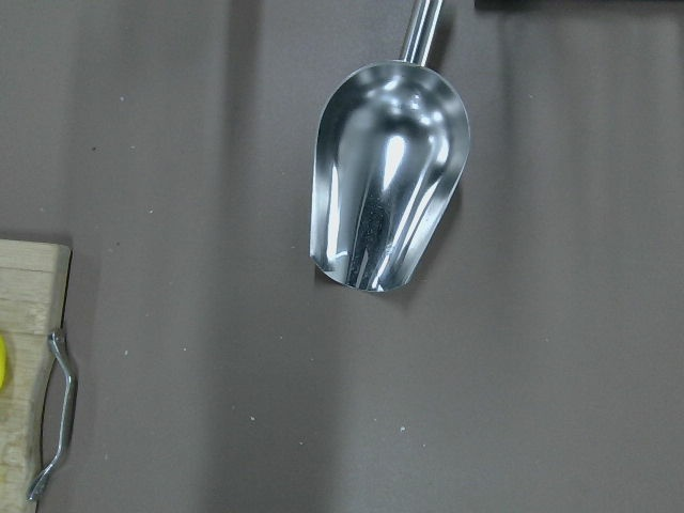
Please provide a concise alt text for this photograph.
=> A shiny metal scoop is seen from above on a dull grey-brown surface.
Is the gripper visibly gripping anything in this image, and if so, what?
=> Not clear from this view
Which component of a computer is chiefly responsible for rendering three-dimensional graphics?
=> The graphics processing unit (GPU)
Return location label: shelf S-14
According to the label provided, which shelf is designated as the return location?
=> Shelf S-14
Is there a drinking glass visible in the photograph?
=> No, there is no drinking glass visible in the photograph.
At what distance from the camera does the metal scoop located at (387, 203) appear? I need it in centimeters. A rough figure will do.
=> 32 cm
